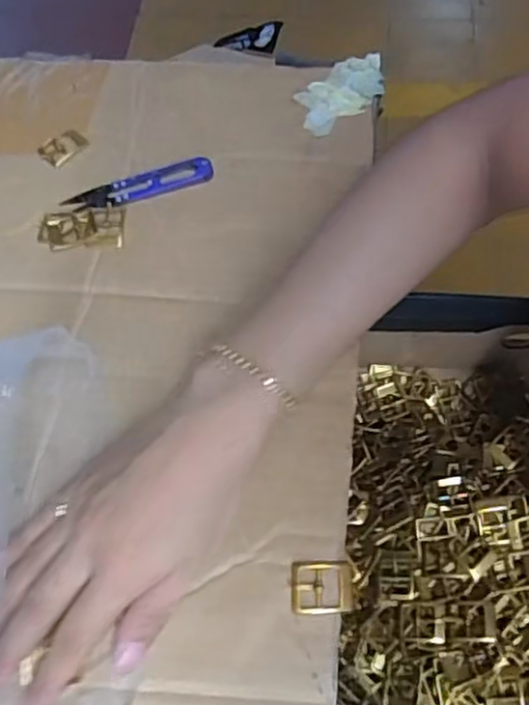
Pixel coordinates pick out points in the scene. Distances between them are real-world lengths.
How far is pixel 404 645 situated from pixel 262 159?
0.337 meters

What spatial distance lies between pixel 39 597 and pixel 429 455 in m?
0.292

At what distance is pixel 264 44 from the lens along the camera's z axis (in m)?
1.270

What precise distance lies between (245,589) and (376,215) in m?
0.211

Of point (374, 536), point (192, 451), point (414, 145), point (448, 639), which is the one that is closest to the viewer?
point (192, 451)

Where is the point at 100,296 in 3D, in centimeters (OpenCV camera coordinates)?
(-9.9, -3.8, 45.2)

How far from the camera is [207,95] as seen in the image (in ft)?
1.678

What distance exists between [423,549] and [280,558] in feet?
0.455

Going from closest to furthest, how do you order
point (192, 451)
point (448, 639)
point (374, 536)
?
point (192, 451) < point (448, 639) < point (374, 536)

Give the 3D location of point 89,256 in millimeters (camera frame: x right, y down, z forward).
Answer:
(-109, -64, 462)

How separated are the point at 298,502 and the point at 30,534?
0.137 m

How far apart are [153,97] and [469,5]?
1286mm

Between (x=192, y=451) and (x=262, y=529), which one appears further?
(x=262, y=529)

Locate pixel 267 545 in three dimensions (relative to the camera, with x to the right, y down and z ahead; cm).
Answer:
(0.4, 10.0, 38.0)

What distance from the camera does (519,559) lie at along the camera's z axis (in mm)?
453

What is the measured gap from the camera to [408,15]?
4.879ft

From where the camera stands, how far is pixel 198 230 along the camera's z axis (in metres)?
0.462

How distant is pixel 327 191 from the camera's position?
0.464 meters

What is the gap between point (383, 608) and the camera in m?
0.466

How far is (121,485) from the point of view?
351 millimetres

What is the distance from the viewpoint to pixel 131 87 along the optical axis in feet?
1.717

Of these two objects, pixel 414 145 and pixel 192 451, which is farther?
pixel 414 145

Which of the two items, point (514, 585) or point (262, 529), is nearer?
point (262, 529)
